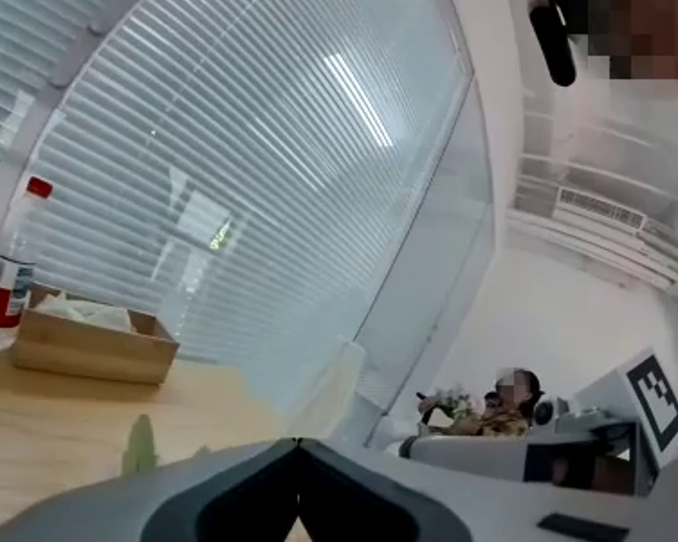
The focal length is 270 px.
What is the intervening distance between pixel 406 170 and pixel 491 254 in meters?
2.31

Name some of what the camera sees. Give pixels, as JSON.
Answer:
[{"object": "green leaf", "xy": [139, 445]}]

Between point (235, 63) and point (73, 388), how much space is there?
0.59 m

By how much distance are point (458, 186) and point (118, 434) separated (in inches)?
65.46

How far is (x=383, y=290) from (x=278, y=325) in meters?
0.53

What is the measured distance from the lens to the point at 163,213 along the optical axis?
16.25 inches

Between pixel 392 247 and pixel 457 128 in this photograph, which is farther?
pixel 457 128

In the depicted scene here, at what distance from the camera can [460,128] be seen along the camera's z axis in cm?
128.3

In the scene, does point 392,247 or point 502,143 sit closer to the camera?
point 392,247

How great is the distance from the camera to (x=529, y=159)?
2733 mm

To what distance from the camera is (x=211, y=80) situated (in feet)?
1.34

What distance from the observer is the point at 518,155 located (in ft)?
8.54

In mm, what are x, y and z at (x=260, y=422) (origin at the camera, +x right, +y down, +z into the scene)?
(-135, 269, 422)

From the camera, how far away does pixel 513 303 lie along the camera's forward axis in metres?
2.79

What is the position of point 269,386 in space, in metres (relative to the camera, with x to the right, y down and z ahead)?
(-0.211, 0.357, 0.774)

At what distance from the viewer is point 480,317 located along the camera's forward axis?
9.303ft

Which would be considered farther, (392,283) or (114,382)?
(392,283)

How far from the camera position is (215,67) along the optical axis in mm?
405
